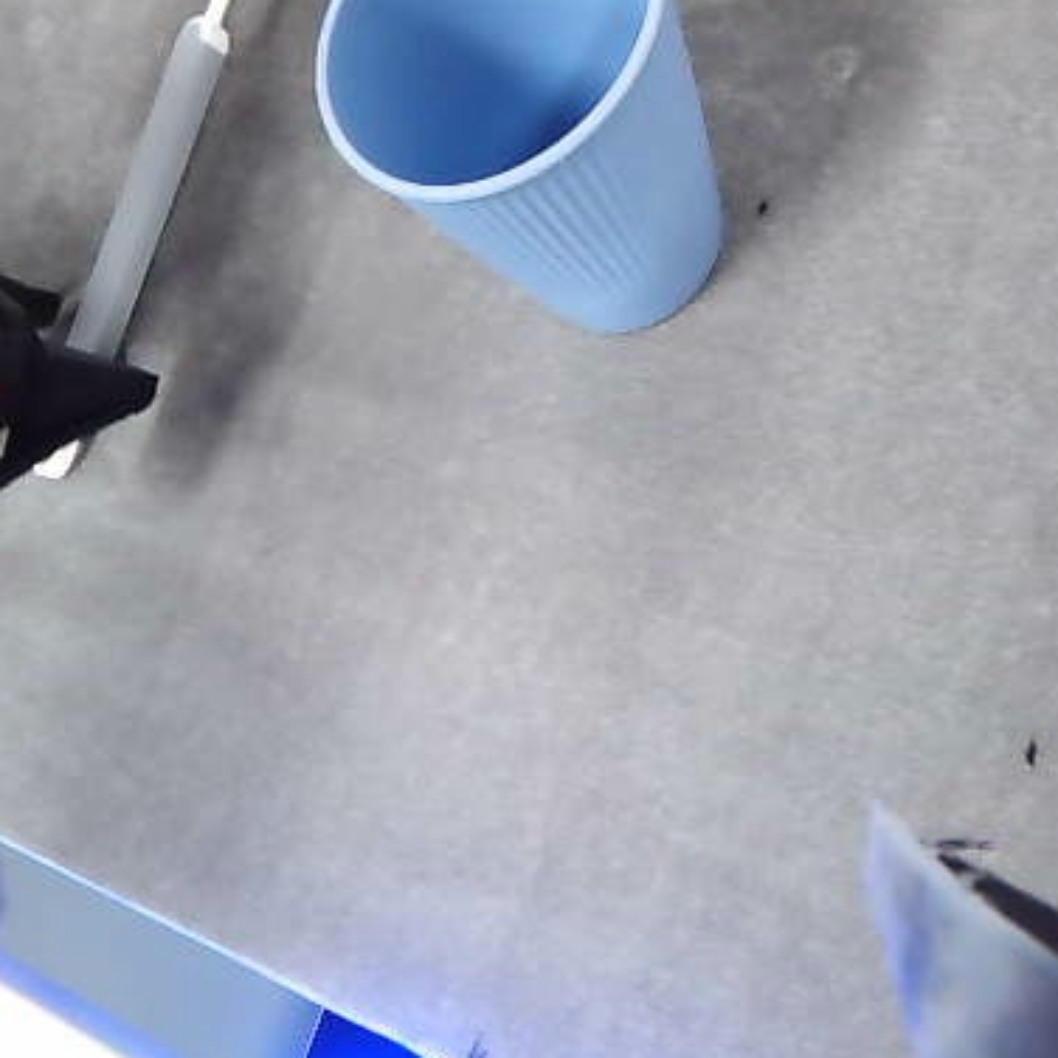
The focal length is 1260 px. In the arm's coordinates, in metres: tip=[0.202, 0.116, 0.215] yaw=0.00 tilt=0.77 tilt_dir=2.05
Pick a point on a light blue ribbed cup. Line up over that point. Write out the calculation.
Light blue ribbed cup: pixel (510, 91)
Where the gripper would land: (781, 948)
Gap right in the picture ≈ -0.049 m
Gap up in the picture ≈ 0.226 m
Picture right, in the arm's axes = (cos(yaw), sin(yaw)) = (cos(0.00), sin(0.00)) = (1.000, 0.000)
Picture up, in the arm's axes = (-sin(yaw), cos(yaw)) = (0.000, 1.000)
Move = gap right × picture right + gap up × picture up = -0.049 × (1.000, 0.000) + 0.226 × (0.000, 1.000) = (-0.049, 0.226) m
New position = tip + move = (0.202, 0.116) + (-0.049, 0.226) = (0.153, 0.342) m
Distance to move = √((-0.049)² + 0.226²) = 0.231 m
Lined up already (within 0.02 m)? 0.231 ≥ 0.02, so no
